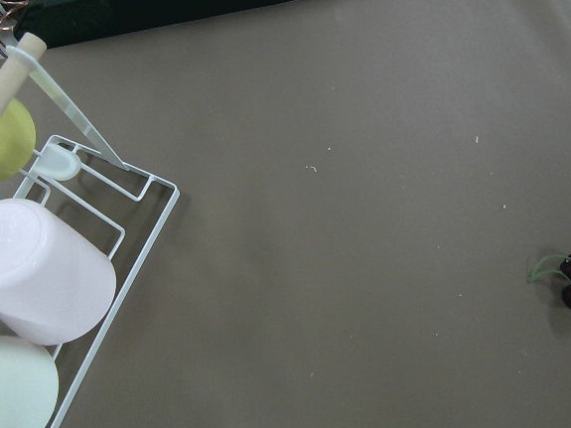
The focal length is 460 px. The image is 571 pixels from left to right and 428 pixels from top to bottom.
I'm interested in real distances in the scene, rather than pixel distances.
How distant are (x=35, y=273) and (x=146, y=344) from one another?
0.160m

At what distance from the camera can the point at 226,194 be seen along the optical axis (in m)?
0.433

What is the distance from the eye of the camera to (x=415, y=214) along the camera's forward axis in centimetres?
43.2

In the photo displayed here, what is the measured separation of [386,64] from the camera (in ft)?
1.573

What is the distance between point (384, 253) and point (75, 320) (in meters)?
0.259

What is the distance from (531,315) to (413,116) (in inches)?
8.47

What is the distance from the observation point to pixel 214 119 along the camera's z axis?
45.6 cm

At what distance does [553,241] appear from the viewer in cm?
42.7

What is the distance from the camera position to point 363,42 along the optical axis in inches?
19.17

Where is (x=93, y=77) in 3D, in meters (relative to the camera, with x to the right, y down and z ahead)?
(-0.192, -0.137, 0.467)

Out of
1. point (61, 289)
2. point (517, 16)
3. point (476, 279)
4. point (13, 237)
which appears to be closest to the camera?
point (13, 237)

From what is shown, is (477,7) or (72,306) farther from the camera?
(477,7)

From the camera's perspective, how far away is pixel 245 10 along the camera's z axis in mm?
495

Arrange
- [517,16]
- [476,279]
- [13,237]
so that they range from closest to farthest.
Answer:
[13,237], [476,279], [517,16]

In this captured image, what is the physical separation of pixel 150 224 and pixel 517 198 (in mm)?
346

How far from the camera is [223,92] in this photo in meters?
0.465

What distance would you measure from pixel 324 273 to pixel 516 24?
0.346 meters

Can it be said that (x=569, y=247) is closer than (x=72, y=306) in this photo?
No

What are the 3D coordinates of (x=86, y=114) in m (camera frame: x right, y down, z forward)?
(-0.194, -0.097, 0.455)

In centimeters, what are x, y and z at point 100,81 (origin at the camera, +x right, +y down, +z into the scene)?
(-18.5, -13.2, 46.6)

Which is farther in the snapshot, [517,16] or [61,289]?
[517,16]

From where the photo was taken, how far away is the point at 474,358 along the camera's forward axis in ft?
1.295

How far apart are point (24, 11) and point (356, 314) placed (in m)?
0.422
